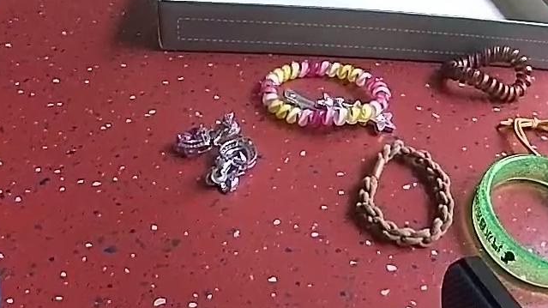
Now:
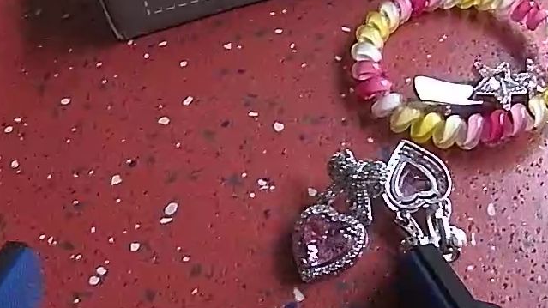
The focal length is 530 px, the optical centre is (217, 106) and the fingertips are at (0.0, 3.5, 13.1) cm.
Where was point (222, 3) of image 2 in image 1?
[217, 46]
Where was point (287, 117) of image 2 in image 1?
[222, 95]
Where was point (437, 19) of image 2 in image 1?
[325, 80]
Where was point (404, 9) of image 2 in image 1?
[303, 68]
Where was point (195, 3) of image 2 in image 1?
[203, 41]
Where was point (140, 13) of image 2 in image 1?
[174, 37]
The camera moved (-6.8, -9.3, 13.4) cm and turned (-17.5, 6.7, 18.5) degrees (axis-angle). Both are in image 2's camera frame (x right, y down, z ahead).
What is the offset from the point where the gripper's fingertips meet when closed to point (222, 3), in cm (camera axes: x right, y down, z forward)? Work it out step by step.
Match in image 1: (217, 46)
Lens distortion: small
With the camera's turn undone = (217, 46) rotated by (17.5, -6.7, -18.5) degrees = (104, -114)
Disparity in x = 104 − 222 = -118 px
Pixels from centre = 104 − 217 = -113 px
Depth = (focal length × move right − pixels from centre × move ahead) / disparity = (530 × (-6.8) − (-113) × 13.4) / (-118) = (-3604 − (-1514.2)) / (-118) = -2089.8 / (-118) = 17.7 cm
Right of the camera = (x − centre x) × depth / focal length = (222 − 217) × 17.7 / 530 = 0.2 cm
Down from the camera = (y − centre y) × depth / focal length = (3 − 106) × 17.7 / 530 = -3.4 cm
From the fingertips = (right, down, depth) − fingertips = (0.2, -3.4, 17.7) − (0.0, 3.5, 13.1) = (0.2, -6.9, 4.6) cm
Between the fingers? no
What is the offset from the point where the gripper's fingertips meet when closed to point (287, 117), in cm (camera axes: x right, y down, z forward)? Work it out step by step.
Match in image 1: (222, 95)
Lens distortion: small
With the camera's turn undone = (222, 95) rotated by (17.5, -6.7, -18.5) degrees = (128, -62)
Disparity in y = -62 − 117 = -179 px
Pixels from centre = -62 − 106 = -168 px
Depth = (focal length × move down − pixels from centre × move ahead) / disparity = (530 × (-9.3) − (-168) × 13.4) / (-179) = (-4929 − (-2251.2)) / (-179) = -2677.8 / (-179) = 15.0 cm
Right of the camera = (x − centre x) × depth / focal length = (287 − 217) × 15.0 / 530 = 2.0 cm
Down from the camera = (y − centre y) × depth / focal length = (117 − 106) × 15.0 / 530 = 0.3 cm
From the fingertips = (right, down, depth) − fingertips = (2.0, 0.3, 15.0) − (0.0, 3.5, 13.1) = (2.0, -3.2, 1.9) cm
Between the fingers? no
